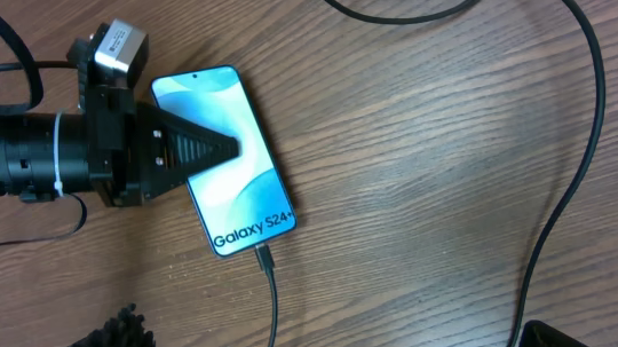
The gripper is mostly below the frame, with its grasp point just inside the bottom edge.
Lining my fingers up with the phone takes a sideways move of 4 inches left.
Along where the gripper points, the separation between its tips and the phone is 9 inches.
